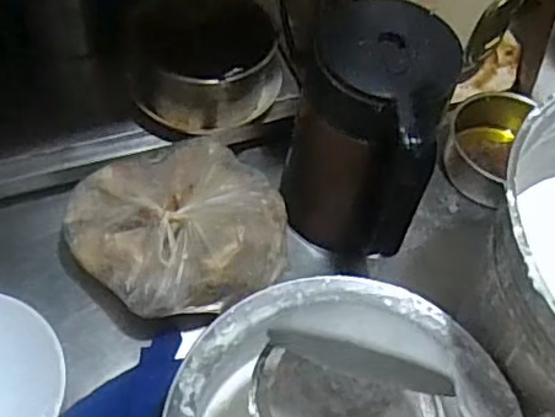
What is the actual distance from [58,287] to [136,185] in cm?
14.7

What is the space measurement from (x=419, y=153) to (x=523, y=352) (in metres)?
0.179

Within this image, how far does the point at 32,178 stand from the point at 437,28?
44.4 centimetres

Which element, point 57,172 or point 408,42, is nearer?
point 408,42

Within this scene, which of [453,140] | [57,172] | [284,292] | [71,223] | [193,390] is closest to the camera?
[193,390]

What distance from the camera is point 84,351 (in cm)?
68.6

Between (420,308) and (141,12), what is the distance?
1.439 feet

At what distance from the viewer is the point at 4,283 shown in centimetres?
72.1

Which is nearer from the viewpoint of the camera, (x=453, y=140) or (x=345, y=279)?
(x=345, y=279)

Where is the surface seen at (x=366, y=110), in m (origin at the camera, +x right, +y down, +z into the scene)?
(0.077, -0.085, 0.615)

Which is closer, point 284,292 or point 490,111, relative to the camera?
point 284,292

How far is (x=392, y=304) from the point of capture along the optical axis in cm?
58.8

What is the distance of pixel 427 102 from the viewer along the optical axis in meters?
0.625

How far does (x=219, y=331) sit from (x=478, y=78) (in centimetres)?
55.9

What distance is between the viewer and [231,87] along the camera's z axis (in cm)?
77.4

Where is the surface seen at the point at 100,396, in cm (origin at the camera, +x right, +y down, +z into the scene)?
(-16.9, 17.9, 65.9)

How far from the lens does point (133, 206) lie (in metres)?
0.666

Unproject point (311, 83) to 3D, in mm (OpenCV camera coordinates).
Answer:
(32, -119, 671)

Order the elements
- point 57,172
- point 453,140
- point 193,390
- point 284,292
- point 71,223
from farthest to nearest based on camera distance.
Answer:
1. point 453,140
2. point 57,172
3. point 71,223
4. point 284,292
5. point 193,390

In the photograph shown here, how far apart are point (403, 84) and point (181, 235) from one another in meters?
0.241

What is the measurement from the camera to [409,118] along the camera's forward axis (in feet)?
2.015

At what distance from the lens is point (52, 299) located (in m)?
0.715

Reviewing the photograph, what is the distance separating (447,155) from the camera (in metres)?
0.847
